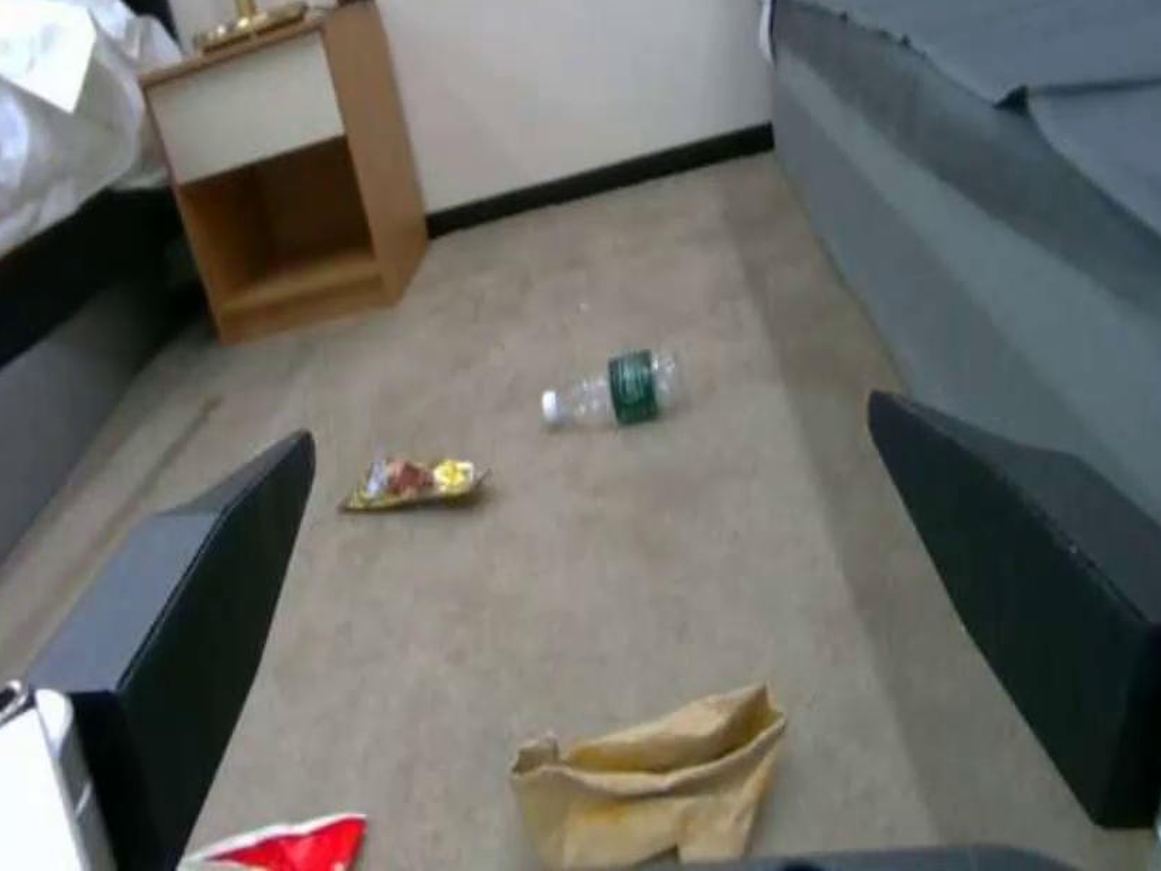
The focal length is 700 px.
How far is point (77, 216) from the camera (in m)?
1.25
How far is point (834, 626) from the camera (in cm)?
57.5
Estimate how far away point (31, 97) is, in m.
1.09
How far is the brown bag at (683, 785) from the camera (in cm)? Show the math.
Real size ≈ 17.2 cm
Edge pixels: (525, 827), (777, 761)
Size in pixels = √((777 - 525)² + (827 - 761)²) = 260 px
Depth = focal length × real size / size in pixels = 700 × 17.2 / 260 = 46.3 cm
